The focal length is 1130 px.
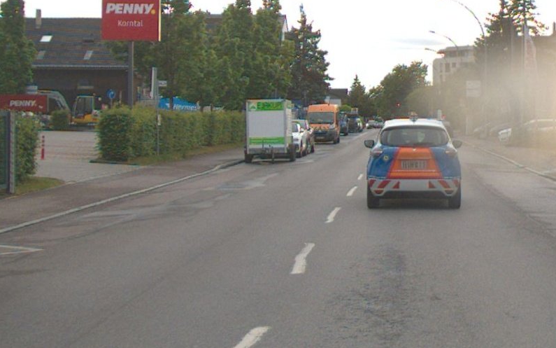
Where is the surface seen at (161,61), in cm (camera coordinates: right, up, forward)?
(-485, 455, 4900)

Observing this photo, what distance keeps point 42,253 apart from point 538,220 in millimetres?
7251

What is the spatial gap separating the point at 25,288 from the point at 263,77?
5620cm

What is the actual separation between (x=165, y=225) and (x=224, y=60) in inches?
1452

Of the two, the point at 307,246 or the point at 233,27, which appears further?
the point at 233,27

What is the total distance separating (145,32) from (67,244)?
2520 centimetres

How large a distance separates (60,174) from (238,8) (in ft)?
121

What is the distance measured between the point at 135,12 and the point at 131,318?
32.2 metres

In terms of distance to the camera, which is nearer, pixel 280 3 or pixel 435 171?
pixel 435 171

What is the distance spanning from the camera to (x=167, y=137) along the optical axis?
4433 centimetres

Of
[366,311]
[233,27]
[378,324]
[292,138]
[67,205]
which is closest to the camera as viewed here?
[378,324]

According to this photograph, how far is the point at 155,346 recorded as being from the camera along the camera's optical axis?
8.32 metres

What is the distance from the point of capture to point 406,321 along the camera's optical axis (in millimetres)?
8778

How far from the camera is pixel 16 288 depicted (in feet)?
38.6

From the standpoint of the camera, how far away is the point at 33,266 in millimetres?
13791

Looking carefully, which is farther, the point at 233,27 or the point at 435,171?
the point at 233,27

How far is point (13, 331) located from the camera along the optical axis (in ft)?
30.8

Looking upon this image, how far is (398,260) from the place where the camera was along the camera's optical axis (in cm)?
1250

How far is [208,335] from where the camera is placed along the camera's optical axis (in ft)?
28.2

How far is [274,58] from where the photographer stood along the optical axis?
3028 inches

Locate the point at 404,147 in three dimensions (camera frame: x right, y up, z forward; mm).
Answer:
(2183, 430, 19517)

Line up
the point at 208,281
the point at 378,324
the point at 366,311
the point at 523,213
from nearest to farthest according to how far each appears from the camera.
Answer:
the point at 378,324, the point at 366,311, the point at 208,281, the point at 523,213

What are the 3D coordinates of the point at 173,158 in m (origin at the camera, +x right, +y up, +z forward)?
(-3.81, 0.57, 42.96)
